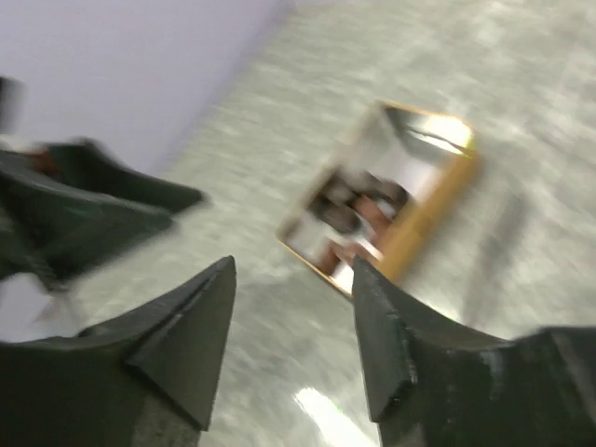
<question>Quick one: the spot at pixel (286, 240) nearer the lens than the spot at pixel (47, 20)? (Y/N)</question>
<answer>Y</answer>
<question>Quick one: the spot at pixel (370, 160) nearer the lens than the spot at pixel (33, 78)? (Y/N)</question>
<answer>Y</answer>
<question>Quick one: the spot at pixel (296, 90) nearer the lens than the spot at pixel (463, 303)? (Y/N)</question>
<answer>N</answer>
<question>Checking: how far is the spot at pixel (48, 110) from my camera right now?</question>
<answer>Estimated at 56.1 cm.</answer>
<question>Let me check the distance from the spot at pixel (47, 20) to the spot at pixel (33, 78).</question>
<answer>Somewhere around 8.6 cm.</answer>
